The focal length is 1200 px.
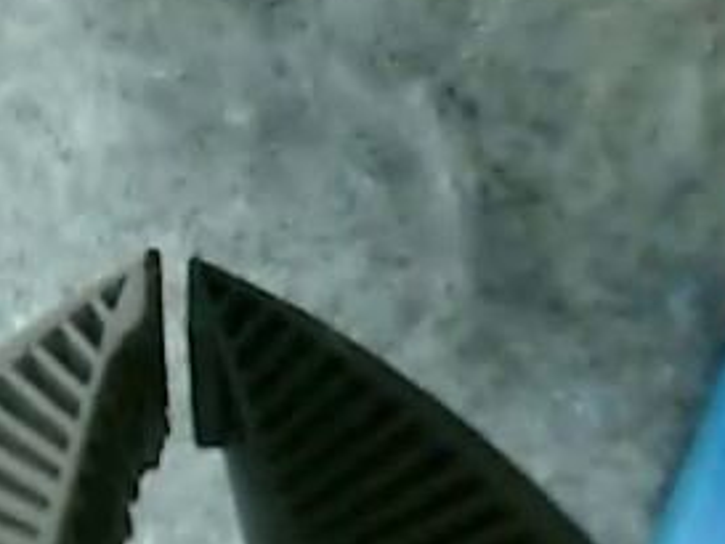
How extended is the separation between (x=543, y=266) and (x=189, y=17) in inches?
1.98

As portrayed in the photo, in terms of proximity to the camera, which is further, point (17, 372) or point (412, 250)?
point (412, 250)

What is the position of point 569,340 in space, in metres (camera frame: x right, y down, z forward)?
(0.024, 0.008, 0.143)

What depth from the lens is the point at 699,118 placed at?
0.441ft

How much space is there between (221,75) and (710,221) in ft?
0.19

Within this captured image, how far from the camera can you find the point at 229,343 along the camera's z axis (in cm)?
11.2

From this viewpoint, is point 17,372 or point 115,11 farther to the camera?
point 115,11

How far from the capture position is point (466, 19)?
135 millimetres

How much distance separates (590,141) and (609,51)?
1.0 cm

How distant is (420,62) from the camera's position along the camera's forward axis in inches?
5.40

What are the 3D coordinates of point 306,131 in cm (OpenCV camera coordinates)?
(-0.6, -1.6, 14.1)

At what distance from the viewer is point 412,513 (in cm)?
9.3

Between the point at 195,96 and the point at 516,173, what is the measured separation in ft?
0.13

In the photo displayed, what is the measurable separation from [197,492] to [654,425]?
0.178 feet

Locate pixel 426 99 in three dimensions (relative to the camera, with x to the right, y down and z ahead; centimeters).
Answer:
(0.7, -2.0, 13.8)

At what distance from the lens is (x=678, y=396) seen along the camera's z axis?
143mm

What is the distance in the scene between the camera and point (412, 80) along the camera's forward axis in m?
0.14

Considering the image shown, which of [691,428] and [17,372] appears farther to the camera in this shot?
[691,428]

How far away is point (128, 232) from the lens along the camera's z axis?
0.483ft

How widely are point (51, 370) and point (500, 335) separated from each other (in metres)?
0.06

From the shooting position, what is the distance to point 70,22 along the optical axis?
0.464 feet
